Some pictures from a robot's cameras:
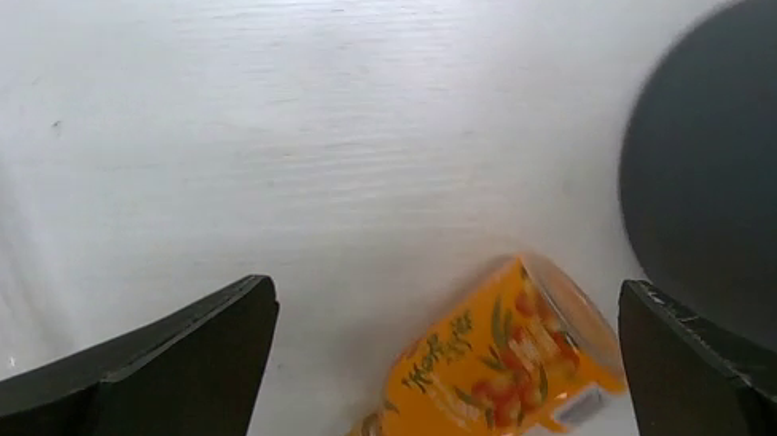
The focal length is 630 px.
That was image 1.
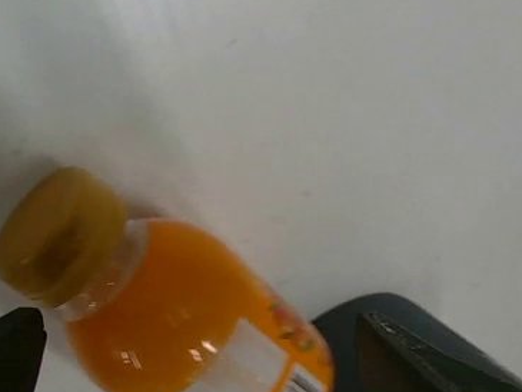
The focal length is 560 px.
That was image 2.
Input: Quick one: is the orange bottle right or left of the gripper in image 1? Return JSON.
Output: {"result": "right"}
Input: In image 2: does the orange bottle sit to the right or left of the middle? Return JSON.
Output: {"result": "left"}
